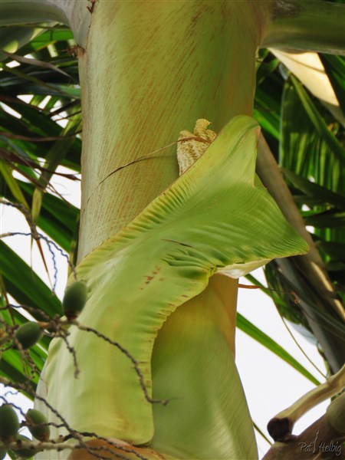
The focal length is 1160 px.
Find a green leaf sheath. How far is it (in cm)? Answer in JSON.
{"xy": [165, 280], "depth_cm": 145.6}
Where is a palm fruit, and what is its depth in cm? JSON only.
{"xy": [74, 299], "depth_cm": 113.6}
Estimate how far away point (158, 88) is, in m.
1.837
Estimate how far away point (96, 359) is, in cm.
135.1
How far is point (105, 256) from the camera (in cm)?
154.1
